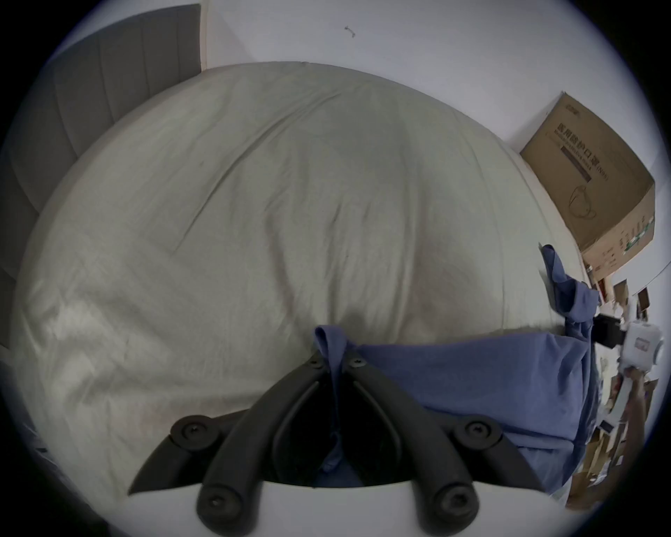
Is the camera more than 0.2m away from point 237,309?
No.
How much distance separates the camera from point 220,392 in m?
0.078m.
Find the distance between point 274,284 and the camera. (in m)
0.108m.
What is the true 3D distance from point 202,195 to point 205,391 in m?
0.135m.
How far apart, point to point, are point 357,336 and point 274,284 in m?
0.054m.
Point 202,195 is it farther from camera than point 205,391?
Yes.
Camera distance of point 357,336 in m?
0.105m.
Distance of point 272,339 relative to point 237,309 in m?
0.025m.
